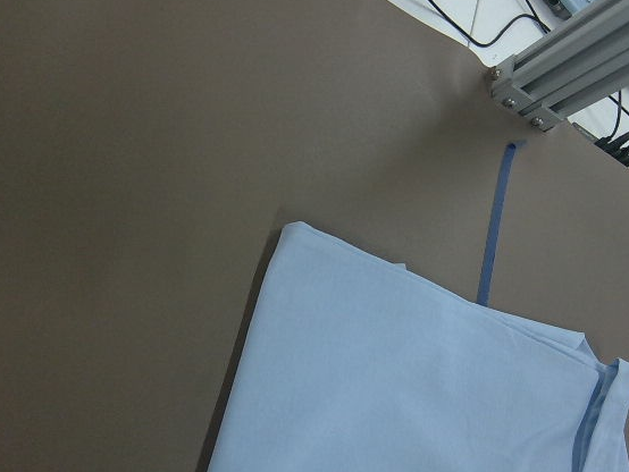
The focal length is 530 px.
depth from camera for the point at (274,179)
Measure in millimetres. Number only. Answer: 332
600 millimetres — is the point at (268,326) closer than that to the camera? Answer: yep
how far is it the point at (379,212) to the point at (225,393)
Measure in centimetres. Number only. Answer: 15.7
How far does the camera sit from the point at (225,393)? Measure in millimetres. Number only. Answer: 287
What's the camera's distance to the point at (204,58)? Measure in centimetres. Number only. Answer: 33.2
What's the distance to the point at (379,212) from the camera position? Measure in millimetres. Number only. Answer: 362
